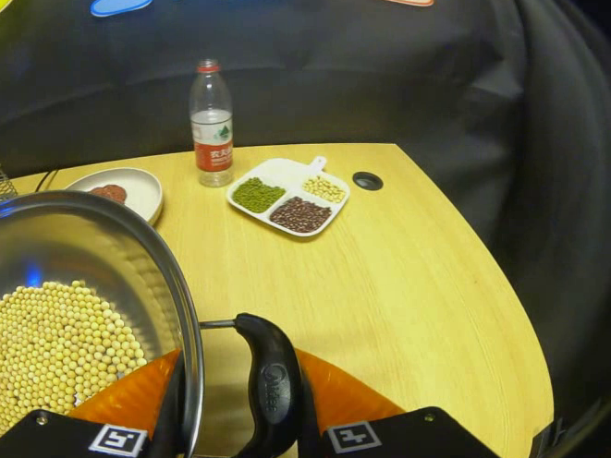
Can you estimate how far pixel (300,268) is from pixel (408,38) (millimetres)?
approximately 543 millimetres
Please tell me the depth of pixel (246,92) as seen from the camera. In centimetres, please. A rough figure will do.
approximately 49 centimetres
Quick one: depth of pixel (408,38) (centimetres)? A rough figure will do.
approximately 45 centimetres
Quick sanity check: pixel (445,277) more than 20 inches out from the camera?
no
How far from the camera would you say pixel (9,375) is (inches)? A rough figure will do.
approximately 4 inches
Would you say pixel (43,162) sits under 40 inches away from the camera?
yes
